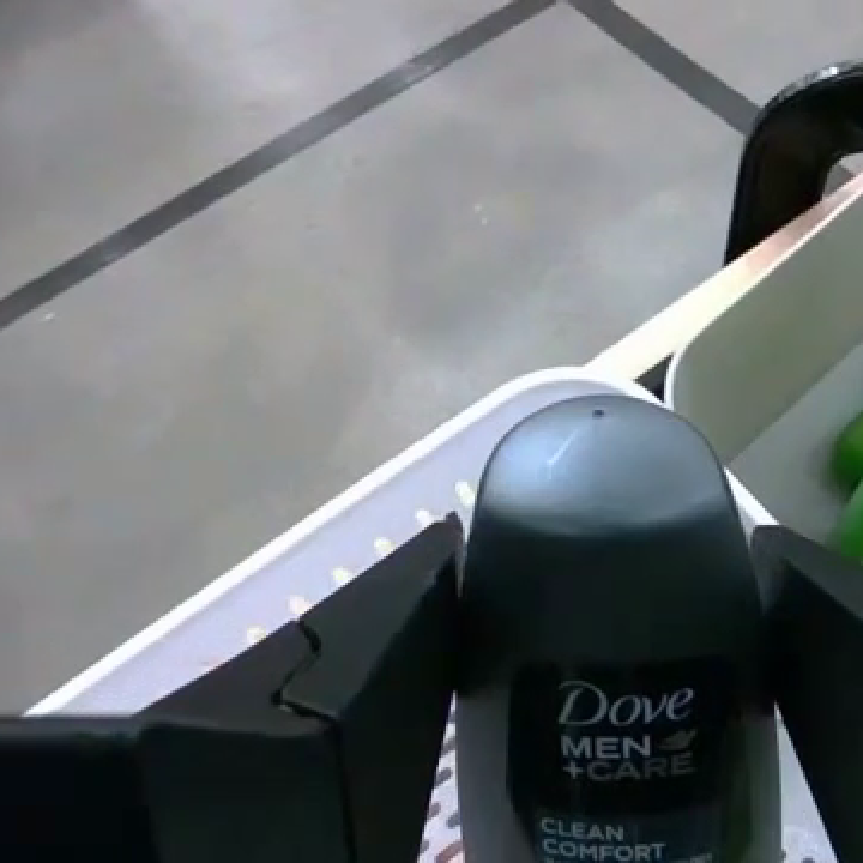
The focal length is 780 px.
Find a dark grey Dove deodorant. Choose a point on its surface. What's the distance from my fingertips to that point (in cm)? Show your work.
Where the fingertips would meet: at (611, 573), depth: about 11.0 cm
Dark grey Dove deodorant: at (617, 768), depth: about 8.4 cm
Ahead = object depth - fingertip depth = 8.4 - 11.0 = -2.6 cm
Right of the fingertips: about -0.2 cm
Down from the fingertips: about 1.7 cm
Distance = sqrt(ahead^2 + right^2 + down^2) = sqrt((-2.6)^2 + (-0.2)^2 + 1.7^2) = 3.1 cm
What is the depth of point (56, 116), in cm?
183.4
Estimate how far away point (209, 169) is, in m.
1.673
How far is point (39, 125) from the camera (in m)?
1.827
